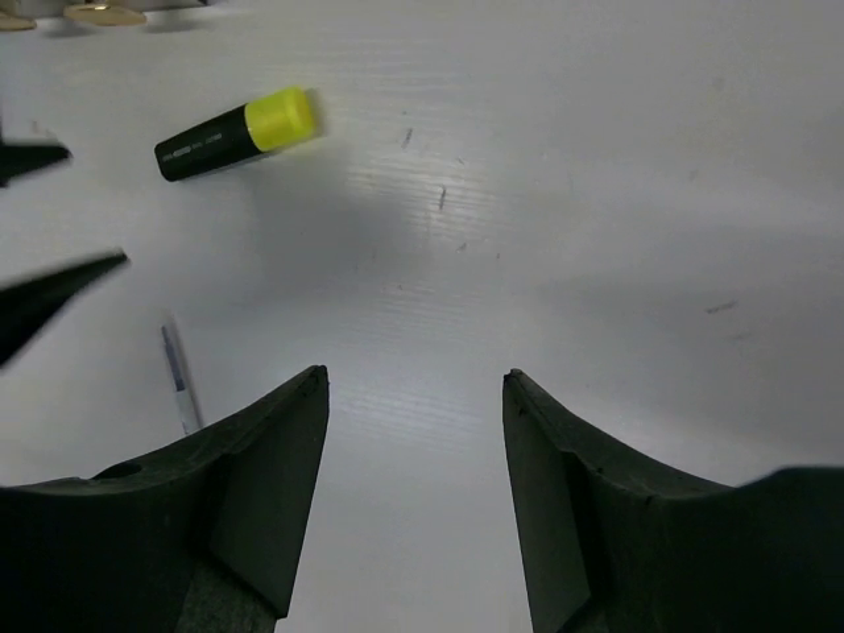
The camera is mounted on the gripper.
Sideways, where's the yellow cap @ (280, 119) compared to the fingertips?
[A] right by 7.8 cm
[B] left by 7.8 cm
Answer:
[B]
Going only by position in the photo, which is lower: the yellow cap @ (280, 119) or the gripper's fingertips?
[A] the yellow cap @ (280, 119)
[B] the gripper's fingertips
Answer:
[B]
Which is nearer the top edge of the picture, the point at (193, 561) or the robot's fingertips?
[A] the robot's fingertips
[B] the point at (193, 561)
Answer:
[A]
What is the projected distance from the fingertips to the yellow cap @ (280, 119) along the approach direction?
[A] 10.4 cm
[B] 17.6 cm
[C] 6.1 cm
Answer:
[B]
